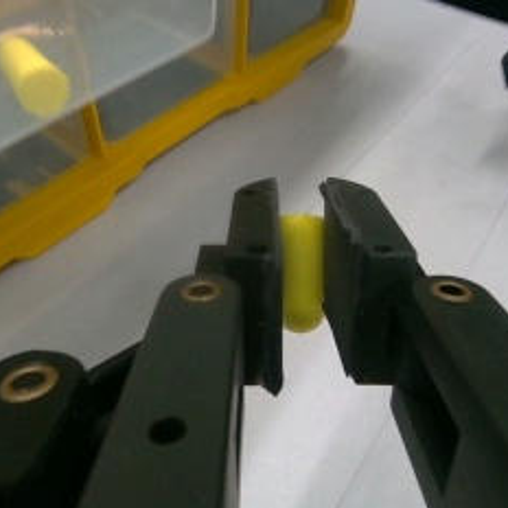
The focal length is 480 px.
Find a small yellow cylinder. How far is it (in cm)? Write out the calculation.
Position in the image: (303, 283)
Endpoints: (302, 215), (302, 331)
Size in the image = 331 - 215 = 116 px
Actual size ≈ 2.8 cm
Distance from the camera = focal length * actual size / size in the image = 480 * 2.8 / 116 = 11.6 cm
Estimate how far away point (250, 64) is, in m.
0.325
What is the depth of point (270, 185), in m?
0.119
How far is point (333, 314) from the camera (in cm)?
10.3
